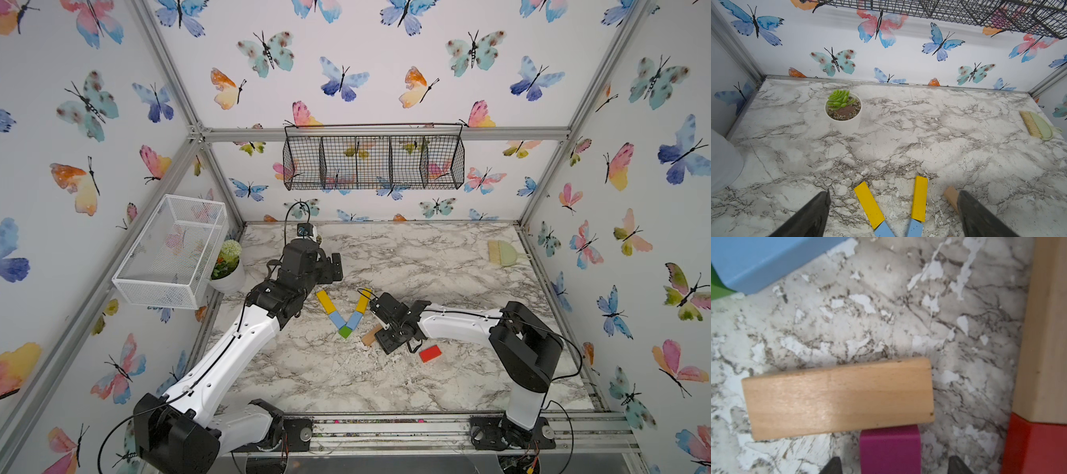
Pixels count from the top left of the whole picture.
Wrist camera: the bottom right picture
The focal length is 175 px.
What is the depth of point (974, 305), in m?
0.09
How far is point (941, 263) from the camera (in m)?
0.09
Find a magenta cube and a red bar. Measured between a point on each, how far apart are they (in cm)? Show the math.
Magenta cube: pixel (890, 473), depth ≈ 8.8 cm
Red bar: pixel (1038, 467), depth ≈ 8.7 cm
Offset in the image plane ≈ 7.4 cm
Depth offset = 8.8 - 8.7 = 0.1 cm
Total distance = sqrt(offset in the image plane^2 + depth offset^2) = sqrt(7.4^2 + 0.1^2) = 7.4 cm
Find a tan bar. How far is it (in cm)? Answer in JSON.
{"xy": [838, 397], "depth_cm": 8.2}
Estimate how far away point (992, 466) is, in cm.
10.3
